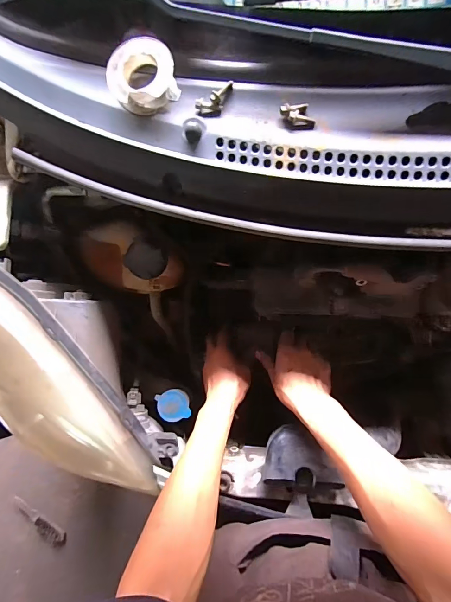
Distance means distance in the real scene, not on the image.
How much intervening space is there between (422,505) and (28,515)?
1653mm

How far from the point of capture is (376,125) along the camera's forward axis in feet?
1.12

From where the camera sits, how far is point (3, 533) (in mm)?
1495

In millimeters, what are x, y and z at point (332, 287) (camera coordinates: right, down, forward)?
(144, -19, 471)

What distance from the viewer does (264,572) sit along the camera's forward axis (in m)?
0.40

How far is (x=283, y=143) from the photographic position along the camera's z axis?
0.35 metres

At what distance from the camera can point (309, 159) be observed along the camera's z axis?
0.34 metres

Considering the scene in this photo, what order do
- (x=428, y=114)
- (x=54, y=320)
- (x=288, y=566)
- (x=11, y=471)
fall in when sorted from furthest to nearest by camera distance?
1. (x=11, y=471)
2. (x=54, y=320)
3. (x=288, y=566)
4. (x=428, y=114)

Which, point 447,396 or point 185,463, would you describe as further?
point 447,396

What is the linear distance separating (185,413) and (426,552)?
337 millimetres

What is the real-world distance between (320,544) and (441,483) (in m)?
0.22

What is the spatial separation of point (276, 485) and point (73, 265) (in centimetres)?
48.6

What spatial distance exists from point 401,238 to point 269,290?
193 millimetres

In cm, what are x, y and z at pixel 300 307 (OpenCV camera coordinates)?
(10.6, 0.9, 49.9)

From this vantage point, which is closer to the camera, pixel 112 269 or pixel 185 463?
pixel 185 463

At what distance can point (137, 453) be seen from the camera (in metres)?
0.51

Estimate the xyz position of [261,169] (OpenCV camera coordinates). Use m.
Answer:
(0.036, -0.132, 0.352)

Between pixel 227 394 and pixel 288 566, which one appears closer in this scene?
pixel 288 566

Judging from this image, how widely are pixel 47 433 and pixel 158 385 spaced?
17.9 cm

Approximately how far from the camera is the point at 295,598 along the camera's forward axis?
31.2 centimetres

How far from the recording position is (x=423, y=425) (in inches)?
23.03

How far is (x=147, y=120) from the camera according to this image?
36.4cm

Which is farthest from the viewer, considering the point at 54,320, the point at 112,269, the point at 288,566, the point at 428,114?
the point at 112,269
